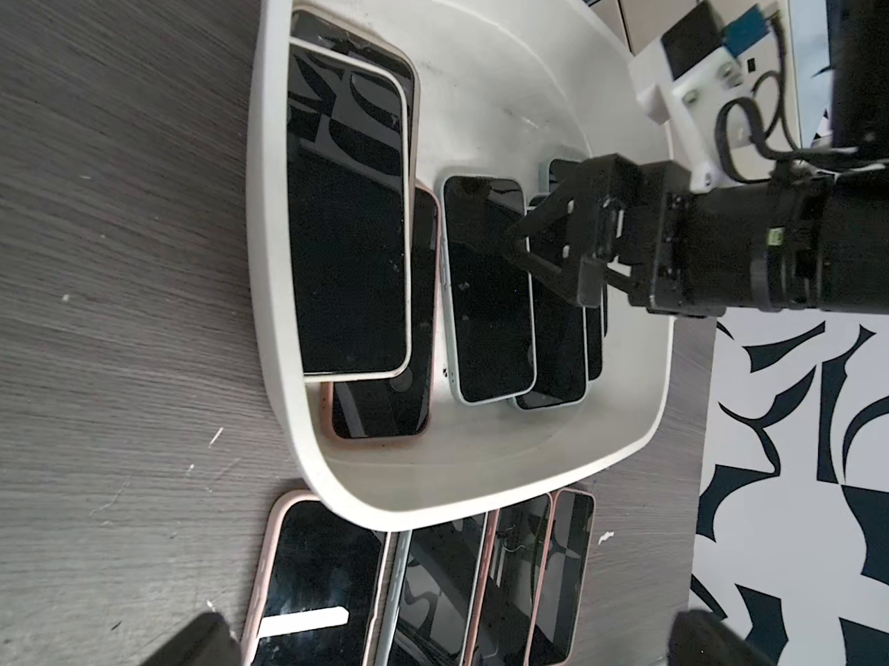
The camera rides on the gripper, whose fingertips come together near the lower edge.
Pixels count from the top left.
The pink-cased phone at column 290, row 497 — depth?
Options: 12.1 centimetres | 24.9 centimetres
24.9 centimetres
The pink-cased phone at column 290, row 497 right of the gripper?
Options: No | Yes
No
